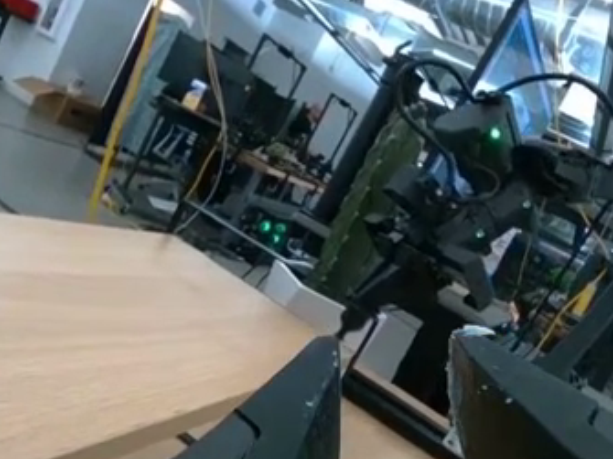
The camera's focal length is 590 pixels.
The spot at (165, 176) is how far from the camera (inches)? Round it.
170 inches
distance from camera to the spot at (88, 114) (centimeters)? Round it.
493 centimeters
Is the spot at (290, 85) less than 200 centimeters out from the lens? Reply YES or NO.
NO
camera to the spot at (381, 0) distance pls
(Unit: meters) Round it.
4.39 meters
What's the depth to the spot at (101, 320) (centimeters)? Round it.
29 centimeters
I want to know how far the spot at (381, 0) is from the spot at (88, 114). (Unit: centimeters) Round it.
249 centimeters
